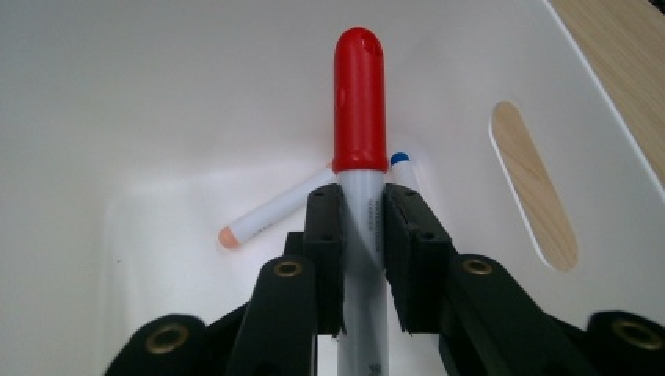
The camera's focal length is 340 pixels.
Q1. So which is further, the red-capped marker seen at 361,148 or the slot handle seen at 534,184? Answer in a sentence.
A1. The slot handle is the more distant one.

Q2. Give me the range from the camera to the blue-capped marker seen at 402,166. [inches] Tell me briefly.
A2. Roughly 9.6 in from the viewpoint.

Q3. What's the camera depth reading for point 347,80, in inches? Answer in a sentence.
A3. I'd say 4.3 in.

Q4. Can you tell me whether point 524,55 or point 52,143 is closer to the camera? Answer in a sentence.
A4. The closer one is point 524,55.

Q5. depth check: point 568,35 beyond point 497,209? (yes/no)
A5. No.

Q6. How far off is point 435,218 from whoever took this picture, in inches? Tell me briefly.
A6. Maybe 3.3 in.

